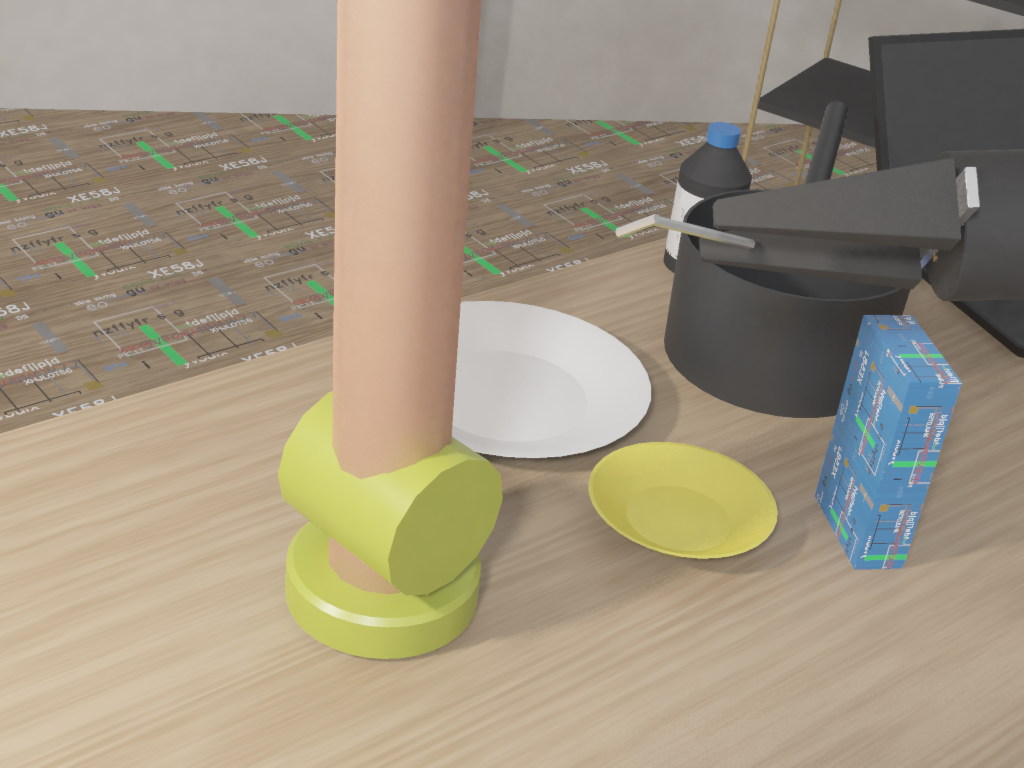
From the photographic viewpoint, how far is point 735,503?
1155 mm

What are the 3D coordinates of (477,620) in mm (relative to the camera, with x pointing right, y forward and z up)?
(-23, 1027, -158)

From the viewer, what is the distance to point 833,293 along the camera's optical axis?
1.409 metres

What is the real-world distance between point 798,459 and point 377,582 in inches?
16.03

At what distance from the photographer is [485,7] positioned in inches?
141.69

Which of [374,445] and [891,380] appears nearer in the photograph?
[374,445]

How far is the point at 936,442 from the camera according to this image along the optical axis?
1.062 metres

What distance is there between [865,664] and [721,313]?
339 millimetres

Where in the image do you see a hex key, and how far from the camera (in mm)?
(684, 228), 822 mm

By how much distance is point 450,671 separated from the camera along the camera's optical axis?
0.984 metres

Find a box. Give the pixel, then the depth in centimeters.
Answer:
(886,440), 106.4 centimeters

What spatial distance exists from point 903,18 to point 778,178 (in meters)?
0.582

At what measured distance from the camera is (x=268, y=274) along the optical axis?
2.994 meters

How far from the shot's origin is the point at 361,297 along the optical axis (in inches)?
34.18

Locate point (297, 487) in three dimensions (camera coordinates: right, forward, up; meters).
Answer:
(-0.136, 0.973, -0.066)

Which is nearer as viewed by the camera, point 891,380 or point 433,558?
point 433,558

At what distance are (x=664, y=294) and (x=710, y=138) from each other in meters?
0.150

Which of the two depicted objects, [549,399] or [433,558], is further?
[549,399]

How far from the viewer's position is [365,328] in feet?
2.878
